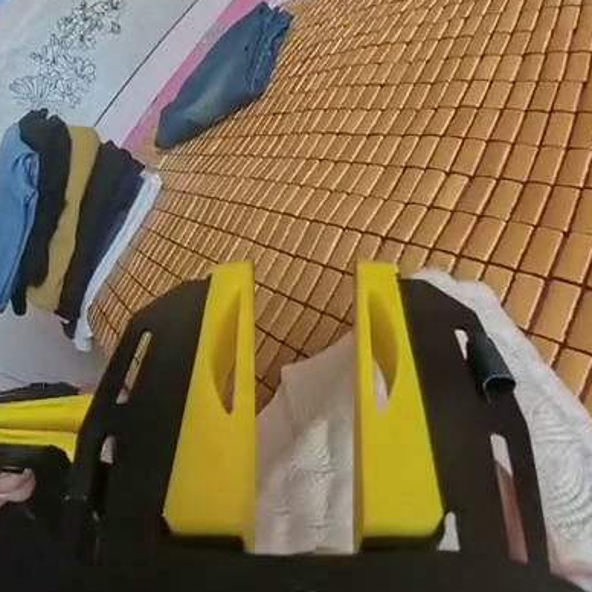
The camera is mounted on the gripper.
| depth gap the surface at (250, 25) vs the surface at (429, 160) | 0.36 meters |
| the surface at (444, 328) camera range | 0.09 meters |
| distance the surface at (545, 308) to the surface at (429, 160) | 0.18 meters |
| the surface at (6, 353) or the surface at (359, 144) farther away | the surface at (6, 353) |
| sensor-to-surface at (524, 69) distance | 0.32 meters |
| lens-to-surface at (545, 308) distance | 0.23 meters |
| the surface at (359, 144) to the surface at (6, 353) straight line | 1.28 meters |
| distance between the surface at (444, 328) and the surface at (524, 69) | 0.36 meters |
